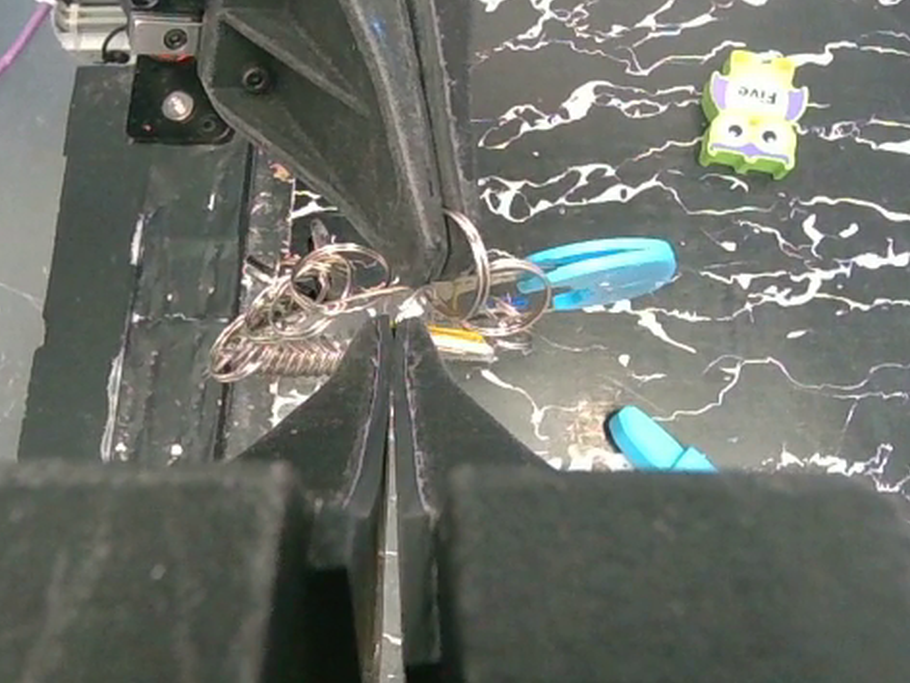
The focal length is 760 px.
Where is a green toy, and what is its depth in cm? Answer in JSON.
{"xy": [754, 103], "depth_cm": 43.4}
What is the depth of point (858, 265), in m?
0.422
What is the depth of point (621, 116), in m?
0.459
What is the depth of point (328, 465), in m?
0.077
